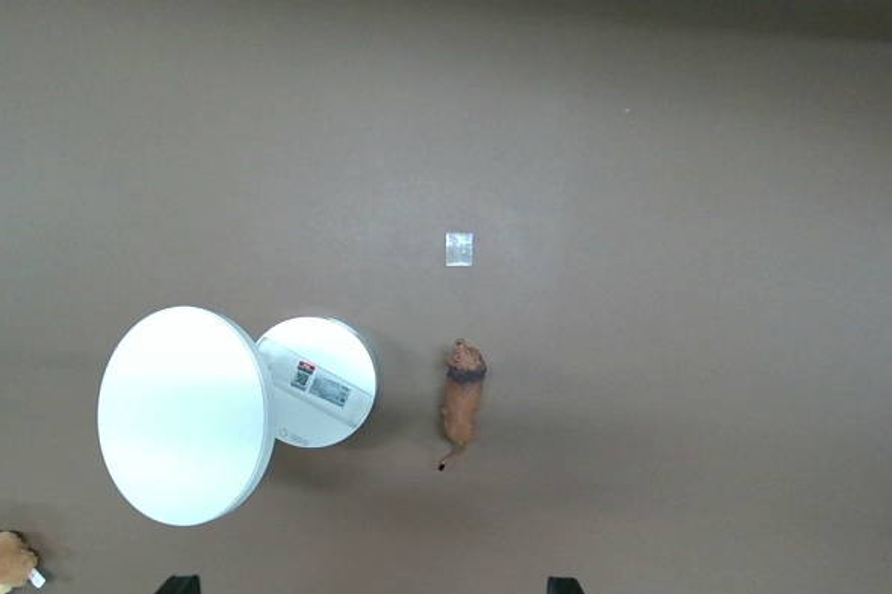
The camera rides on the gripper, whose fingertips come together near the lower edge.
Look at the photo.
how far in front of the tool tip is the lion, along the approach
Report lengths in inches. Format: JSON Answer: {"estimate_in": 13.2}
How far to the left or right of where the gripper is pointing is the lion, in inches? Format: JSON Positive means right. Answer: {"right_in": 2.0}
